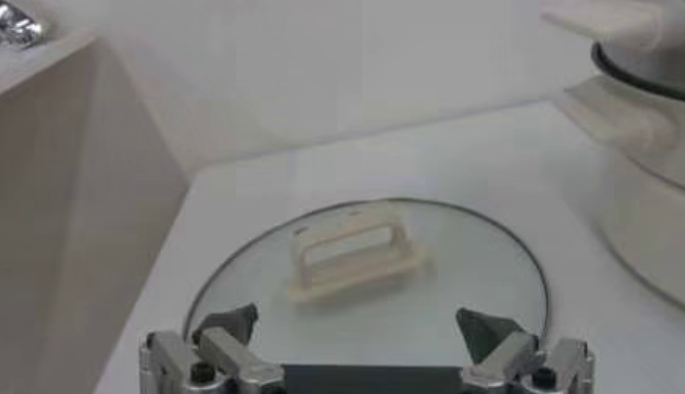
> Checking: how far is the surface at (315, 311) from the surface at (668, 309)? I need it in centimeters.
24.7 cm
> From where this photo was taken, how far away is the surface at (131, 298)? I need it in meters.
0.799 m
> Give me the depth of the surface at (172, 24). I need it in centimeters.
61.0 cm
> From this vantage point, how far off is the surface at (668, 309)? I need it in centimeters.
34.5 cm
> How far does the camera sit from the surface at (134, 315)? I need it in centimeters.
44.6 cm
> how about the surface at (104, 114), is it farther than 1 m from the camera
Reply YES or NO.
NO
